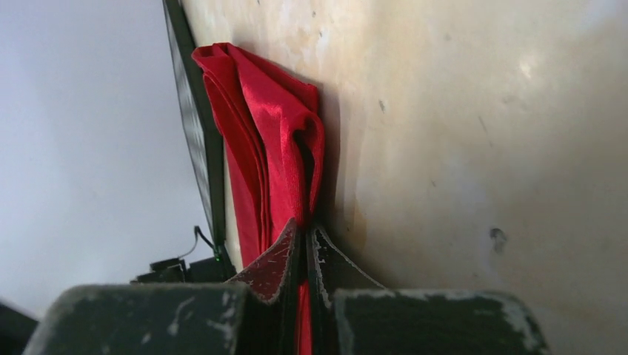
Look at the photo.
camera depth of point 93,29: 62 centimetres
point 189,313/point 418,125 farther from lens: point 418,125
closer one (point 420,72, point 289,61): point 420,72
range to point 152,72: 69 centimetres
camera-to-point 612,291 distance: 5 centimetres
